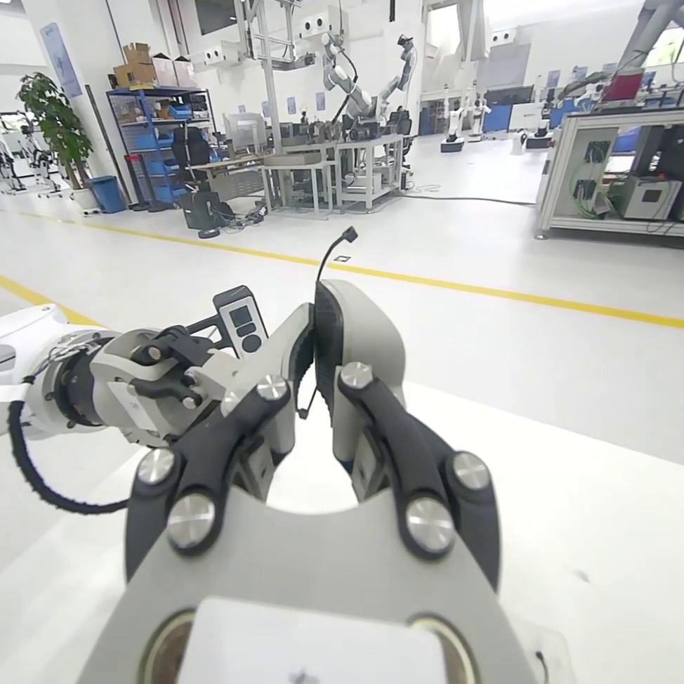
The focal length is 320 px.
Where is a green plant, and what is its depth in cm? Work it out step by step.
Pixel: (41, 96)
Edge pixels: (44, 138), (77, 117)
Apparent size = √((77 − 44)² + (138 − 117)²) = 39 px
Actual size ≈ 53.4 cm
Distance = focal length × actual size / apparent size = 320 × 53.4 / 39 = 438.2 cm
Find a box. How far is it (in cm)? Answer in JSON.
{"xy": [185, 70], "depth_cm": 453.4}
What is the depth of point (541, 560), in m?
0.312
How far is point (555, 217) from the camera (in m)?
2.645
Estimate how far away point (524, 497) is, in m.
0.363
